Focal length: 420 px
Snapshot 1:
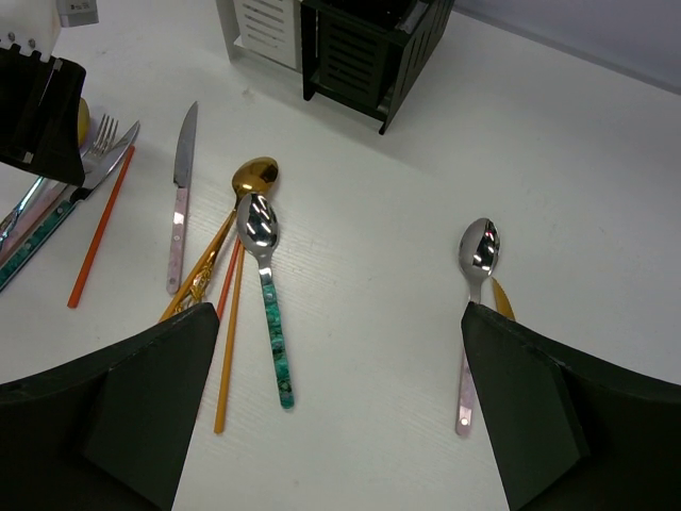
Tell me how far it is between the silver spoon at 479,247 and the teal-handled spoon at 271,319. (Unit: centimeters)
21.5
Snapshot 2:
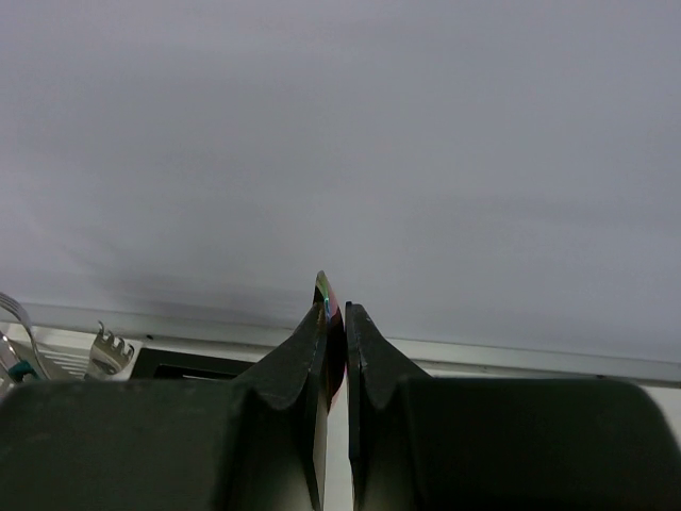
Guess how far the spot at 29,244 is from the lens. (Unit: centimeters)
34.5
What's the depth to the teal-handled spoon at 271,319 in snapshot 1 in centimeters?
39.5
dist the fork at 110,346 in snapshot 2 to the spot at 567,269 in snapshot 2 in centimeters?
31.9
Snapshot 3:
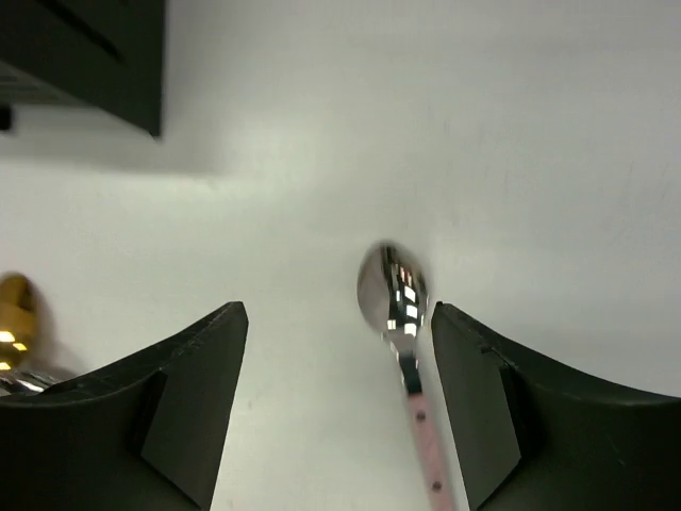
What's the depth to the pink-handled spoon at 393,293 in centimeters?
23.8
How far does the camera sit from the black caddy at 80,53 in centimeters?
18.4
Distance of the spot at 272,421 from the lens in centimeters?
26.9
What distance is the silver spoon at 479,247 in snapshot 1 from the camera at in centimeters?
41.7
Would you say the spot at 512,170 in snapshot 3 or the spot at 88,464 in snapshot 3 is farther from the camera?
spot at 512,170 in snapshot 3
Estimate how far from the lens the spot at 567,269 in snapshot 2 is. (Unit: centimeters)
31.8
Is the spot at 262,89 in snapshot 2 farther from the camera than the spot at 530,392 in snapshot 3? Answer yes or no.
yes
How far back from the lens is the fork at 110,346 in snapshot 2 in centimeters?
24.0
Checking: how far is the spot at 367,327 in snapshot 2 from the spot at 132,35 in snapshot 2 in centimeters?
17.1
